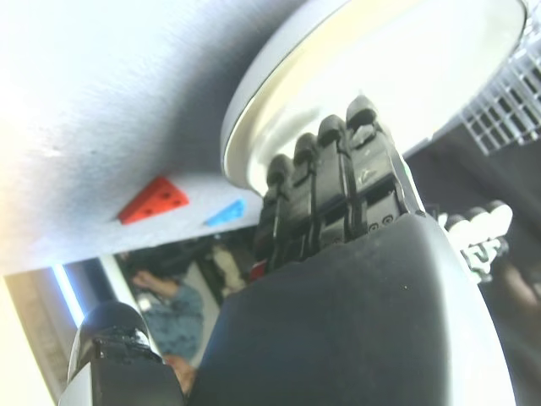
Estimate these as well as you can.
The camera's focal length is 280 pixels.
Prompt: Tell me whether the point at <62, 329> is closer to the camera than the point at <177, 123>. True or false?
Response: False.

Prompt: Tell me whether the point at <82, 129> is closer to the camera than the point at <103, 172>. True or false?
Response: True.

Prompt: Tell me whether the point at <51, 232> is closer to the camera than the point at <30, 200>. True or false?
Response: False.

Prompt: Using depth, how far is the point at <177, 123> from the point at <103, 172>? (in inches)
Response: 1.9 inches or so.

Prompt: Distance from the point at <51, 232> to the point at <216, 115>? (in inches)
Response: The distance is about 5.1 inches.

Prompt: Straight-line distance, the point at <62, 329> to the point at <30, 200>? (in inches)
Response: My estimate is 14.2 inches.

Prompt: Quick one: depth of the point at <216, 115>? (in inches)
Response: It's about 6.3 inches away.

